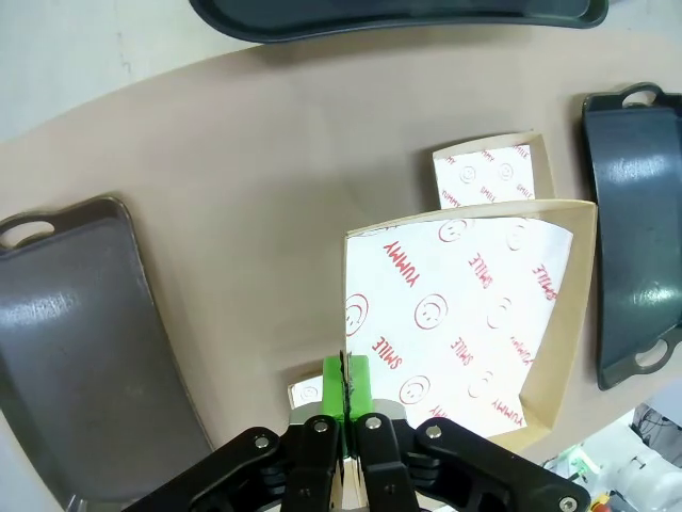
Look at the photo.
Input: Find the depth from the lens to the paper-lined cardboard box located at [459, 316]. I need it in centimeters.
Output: 16.5
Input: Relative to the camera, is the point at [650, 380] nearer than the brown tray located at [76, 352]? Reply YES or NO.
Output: NO
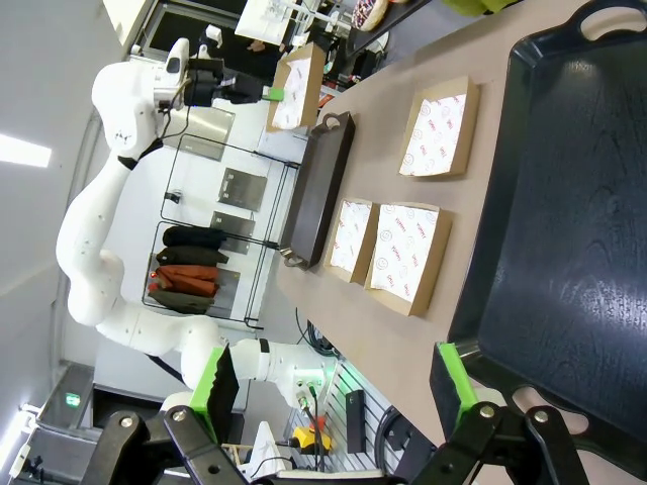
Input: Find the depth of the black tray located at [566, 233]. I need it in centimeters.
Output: 28.9
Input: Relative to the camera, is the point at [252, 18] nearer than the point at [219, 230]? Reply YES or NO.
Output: YES
